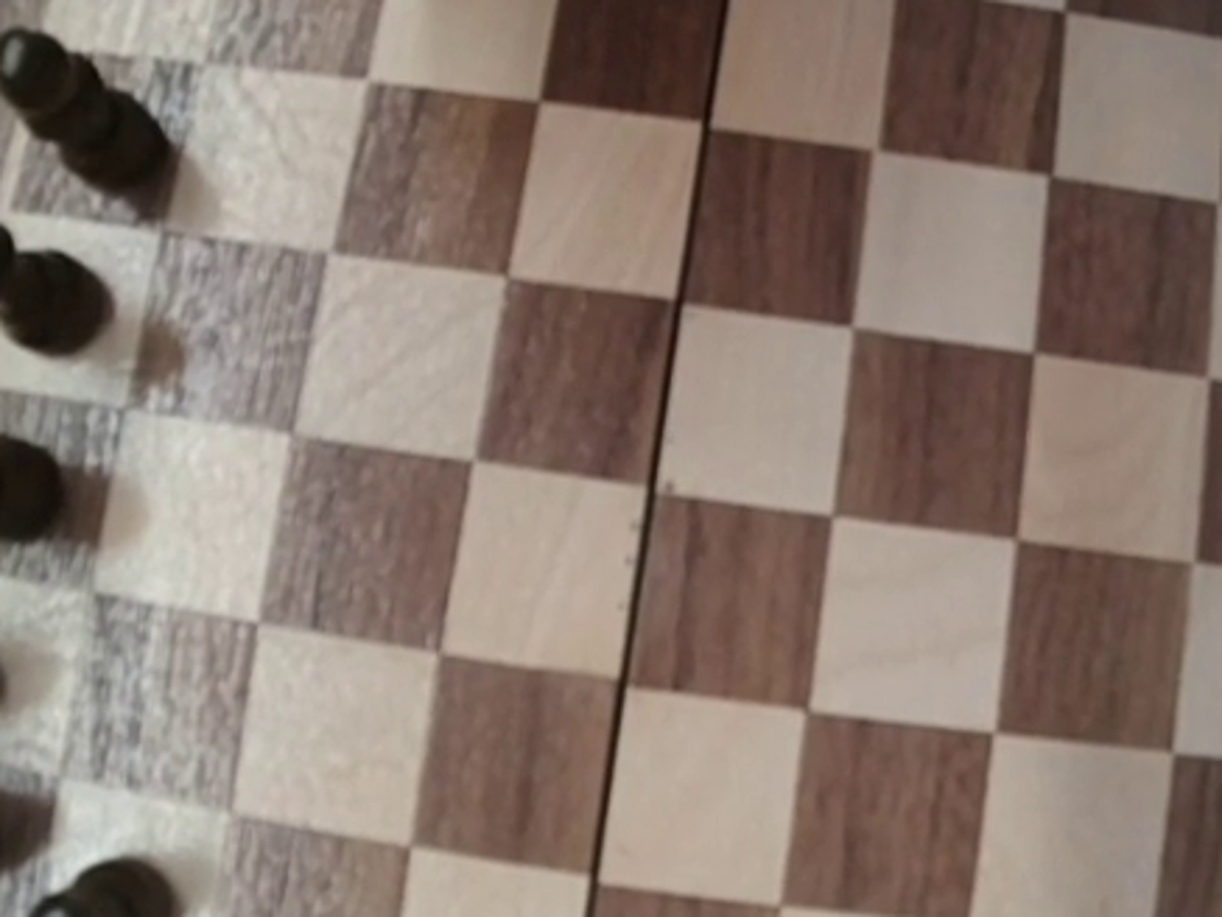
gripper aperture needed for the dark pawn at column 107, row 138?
Something like 0.013 m.

